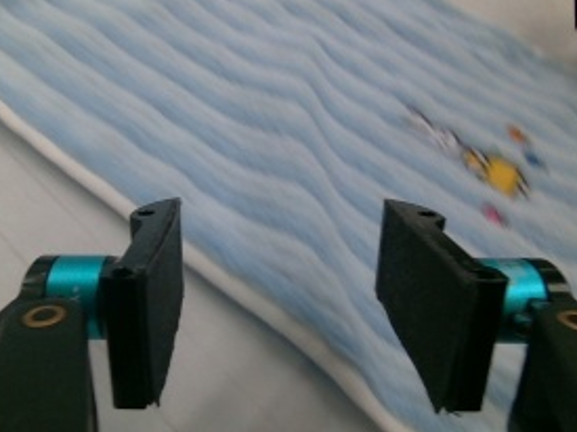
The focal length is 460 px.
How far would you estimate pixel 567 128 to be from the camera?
261 mm

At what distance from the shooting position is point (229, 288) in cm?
13.9

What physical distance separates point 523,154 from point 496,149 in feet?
0.050

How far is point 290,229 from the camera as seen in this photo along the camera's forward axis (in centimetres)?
16.1

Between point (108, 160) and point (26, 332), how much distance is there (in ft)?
0.342

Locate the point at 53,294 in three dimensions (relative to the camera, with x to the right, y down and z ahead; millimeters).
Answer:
(-39, 13, 72)

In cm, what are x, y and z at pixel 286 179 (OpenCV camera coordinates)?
(-0.1, -1.4, 17.4)

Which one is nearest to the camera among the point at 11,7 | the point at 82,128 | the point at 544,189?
the point at 82,128

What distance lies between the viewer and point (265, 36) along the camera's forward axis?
22.8 cm

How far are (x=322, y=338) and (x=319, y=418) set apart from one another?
22 mm

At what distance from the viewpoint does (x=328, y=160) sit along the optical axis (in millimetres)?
187

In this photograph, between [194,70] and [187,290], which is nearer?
[187,290]

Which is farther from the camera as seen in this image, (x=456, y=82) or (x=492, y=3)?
(x=492, y=3)

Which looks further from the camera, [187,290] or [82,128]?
[82,128]

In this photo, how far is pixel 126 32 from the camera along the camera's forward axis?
0.648ft

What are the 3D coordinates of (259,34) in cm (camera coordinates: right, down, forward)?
(-1.5, -9.1, 22.7)

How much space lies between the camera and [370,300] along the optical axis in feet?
0.502

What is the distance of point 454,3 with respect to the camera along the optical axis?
1.077ft

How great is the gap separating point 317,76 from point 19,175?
0.140 metres

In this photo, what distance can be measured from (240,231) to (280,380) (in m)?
0.050

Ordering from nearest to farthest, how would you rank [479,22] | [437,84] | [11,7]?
1. [11,7]
2. [437,84]
3. [479,22]

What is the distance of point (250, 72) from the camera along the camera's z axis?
207 millimetres

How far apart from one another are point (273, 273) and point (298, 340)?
2.3 cm
